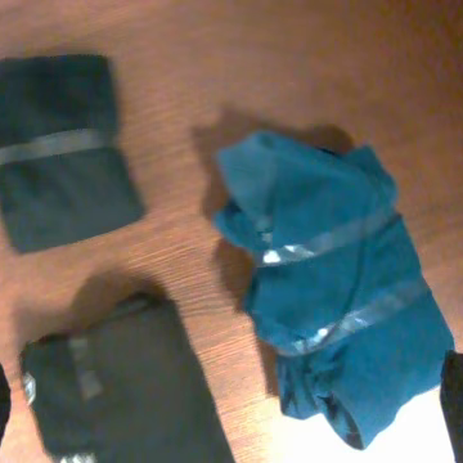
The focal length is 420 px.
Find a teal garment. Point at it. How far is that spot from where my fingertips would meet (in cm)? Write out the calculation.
Where the fingertips would meet: pixel (206, 383), depth ~ 9.5 cm
Teal garment: pixel (341, 304), depth ~ 29.2 cm
Ahead = object depth - fingertip depth = 29.2 - 9.5 = 19.7 cm
Right of the fingertips ~ 9.4 cm
Down from the fingertips ~ 1.7 cm
Straight-line distance = sqrt(ahead**2 + right**2 + down**2) = sqrt(19.7**2 + 9.4**2 + 1.7**2) = 21.9 cm
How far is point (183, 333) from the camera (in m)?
0.339
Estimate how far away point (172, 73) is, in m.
0.370
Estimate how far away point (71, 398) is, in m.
0.313
